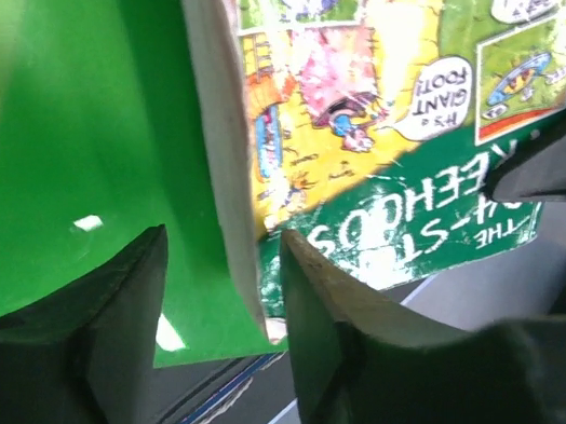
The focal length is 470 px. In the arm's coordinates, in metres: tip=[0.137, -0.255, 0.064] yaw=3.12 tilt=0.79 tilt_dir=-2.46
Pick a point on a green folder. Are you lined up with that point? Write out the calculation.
Green folder: at (76, 110)
Spot straight below the gripper: (164, 200)
Offset right in the image ≈ -0.027 m
Offset up in the image ≈ 0.036 m
Image right, in the arm's axes = (cos(yaw), sin(yaw)) = (cos(3.12), sin(3.12)) = (-1.000, 0.022)
Image up, in the arm's axes = (-sin(yaw), cos(yaw)) = (-0.022, -1.000)
Move = offset right × image right + offset up × image up = -0.027 × (-1.000, 0.022) + 0.036 × (-0.022, -1.000) = (0.026, -0.037) m
New position = tip + move = (0.137, -0.255) + (0.026, -0.037) = (0.163, -0.292) m
Length of the move = √(0.026² + (-0.037)²) = 0.045 m
Lined up (within 0.02 m)? 0.045 ≥ 0.02, so no
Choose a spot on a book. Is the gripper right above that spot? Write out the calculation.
Book: at (383, 67)
Spot straight below the gripper: (164, 200)
Offset right in the image ≈ 0.044 m
Offset up in the image ≈ 0.053 m
Image right, in the arm's axes = (cos(yaw), sin(yaw)) = (cos(3.12), sin(3.12)) = (-1.000, 0.022)
Image up, in the arm's axes = (-sin(yaw), cos(yaw)) = (-0.022, -1.000)
Move = offset right × image right + offset up × image up = 0.044 × (-1.000, 0.022) + 0.053 × (-0.022, -1.000) = (-0.045, -0.052) m
New position = tip + move = (0.137, -0.255) + (-0.045, -0.052) = (0.092, -0.307) m
Length of the move = √((-0.045)² + (-0.052)²) = 0.069 m
Lined up (within 0.02 m)? 0.069 ≥ 0.02, so no
